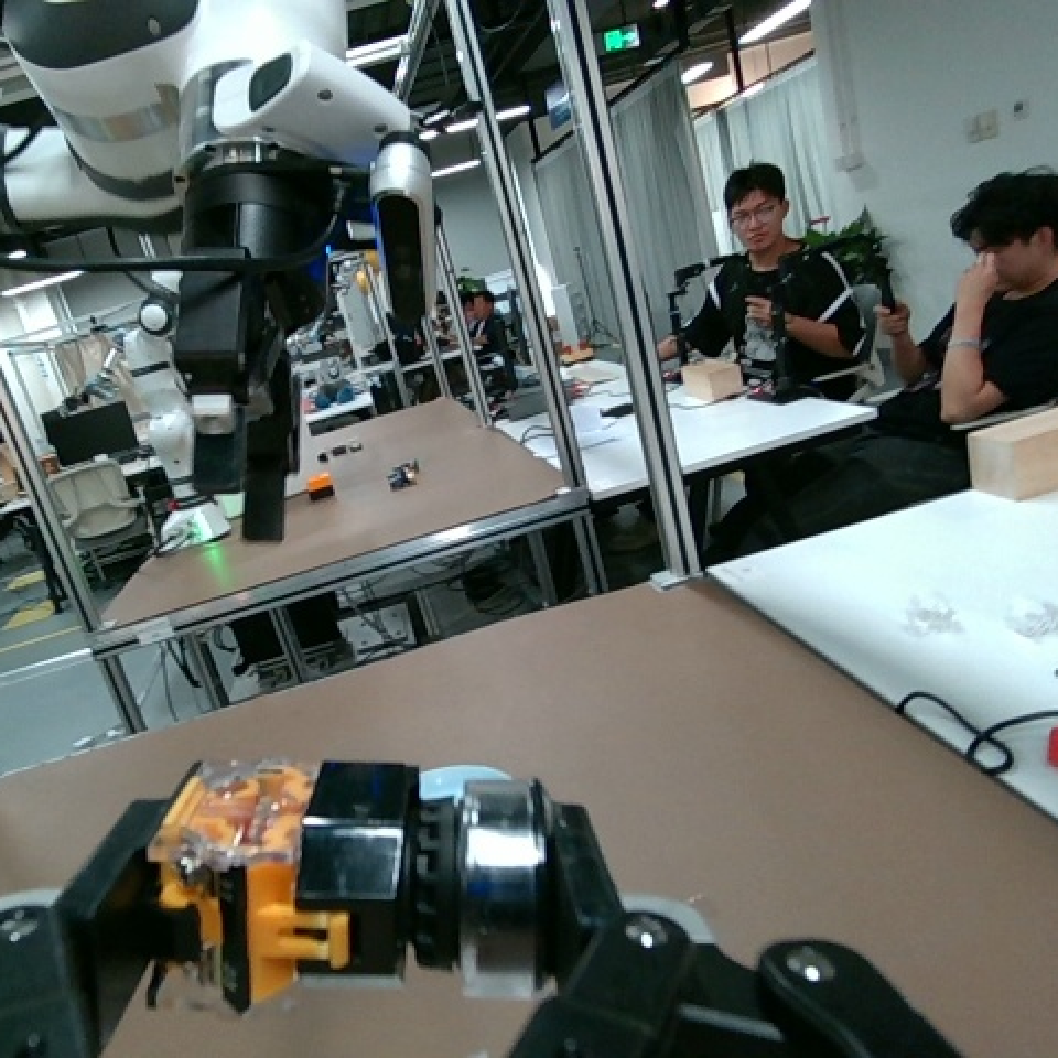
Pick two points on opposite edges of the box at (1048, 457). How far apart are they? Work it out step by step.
True size ≈ 12.0 cm
Edges: (1036, 413), (1057, 487)
Size in the image = √((1057 - 1036)² + (487 - 413)²) = 77 px
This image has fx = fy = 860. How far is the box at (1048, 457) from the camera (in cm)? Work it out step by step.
Depth = focal length × true size / size in the image = 860 × 12.0 / 77 = 134.0 cm
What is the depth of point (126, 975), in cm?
13.1
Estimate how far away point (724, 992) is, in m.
0.107
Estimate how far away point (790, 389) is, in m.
2.348
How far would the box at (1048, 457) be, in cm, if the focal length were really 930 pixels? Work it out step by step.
Depth = focal length × true size / size in the image = 930 × 12.0 / 77 = 144.9 cm
